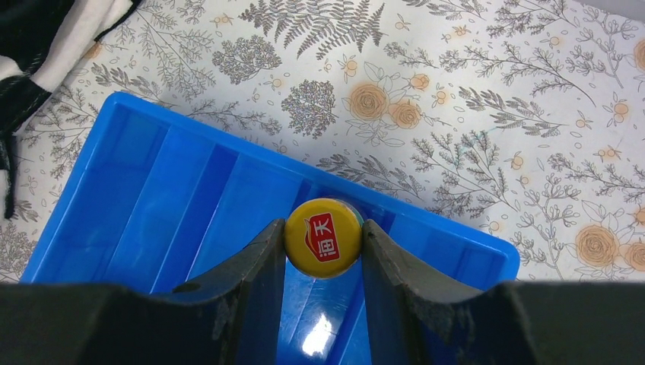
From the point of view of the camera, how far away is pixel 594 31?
334 millimetres

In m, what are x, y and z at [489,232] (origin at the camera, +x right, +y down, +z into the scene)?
(0.160, 0.045, 0.319)

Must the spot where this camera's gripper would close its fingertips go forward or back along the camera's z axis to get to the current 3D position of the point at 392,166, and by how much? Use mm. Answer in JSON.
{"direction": "forward", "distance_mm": 183}

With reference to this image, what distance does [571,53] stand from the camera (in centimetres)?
33.3

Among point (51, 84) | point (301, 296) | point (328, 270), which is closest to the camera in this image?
point (328, 270)

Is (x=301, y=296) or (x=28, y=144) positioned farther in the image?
(x=28, y=144)

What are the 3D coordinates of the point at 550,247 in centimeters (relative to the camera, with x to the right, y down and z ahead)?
(21.7, 5.9, 31.5)

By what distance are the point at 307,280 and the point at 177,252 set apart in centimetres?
12.2

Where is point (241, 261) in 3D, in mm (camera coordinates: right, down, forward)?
(-24, 22, 95)

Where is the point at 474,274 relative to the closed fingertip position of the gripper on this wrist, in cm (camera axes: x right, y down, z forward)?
(12.6, 5.6, 12.7)

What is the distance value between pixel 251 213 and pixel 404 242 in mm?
154

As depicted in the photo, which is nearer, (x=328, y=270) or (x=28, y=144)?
(x=328, y=270)

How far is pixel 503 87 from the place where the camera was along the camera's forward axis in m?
0.334

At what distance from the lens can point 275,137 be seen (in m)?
0.342

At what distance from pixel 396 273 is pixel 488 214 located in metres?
0.276

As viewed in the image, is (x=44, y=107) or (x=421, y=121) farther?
(x=44, y=107)

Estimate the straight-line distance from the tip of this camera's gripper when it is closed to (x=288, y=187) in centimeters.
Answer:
18.5

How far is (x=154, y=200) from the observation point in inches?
13.30

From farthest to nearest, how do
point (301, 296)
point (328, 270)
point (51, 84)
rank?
point (51, 84), point (301, 296), point (328, 270)

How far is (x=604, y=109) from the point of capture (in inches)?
12.81

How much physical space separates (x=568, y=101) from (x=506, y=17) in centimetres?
10.8

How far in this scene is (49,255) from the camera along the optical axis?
0.847 feet

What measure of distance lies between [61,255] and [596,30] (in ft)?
1.793

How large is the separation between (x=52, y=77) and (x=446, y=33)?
0.415 metres

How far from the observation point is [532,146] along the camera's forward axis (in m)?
0.326

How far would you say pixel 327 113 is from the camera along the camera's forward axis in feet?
1.121

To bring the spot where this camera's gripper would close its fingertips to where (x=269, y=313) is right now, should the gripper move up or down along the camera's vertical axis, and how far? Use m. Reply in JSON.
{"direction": "down", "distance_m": 0.022}
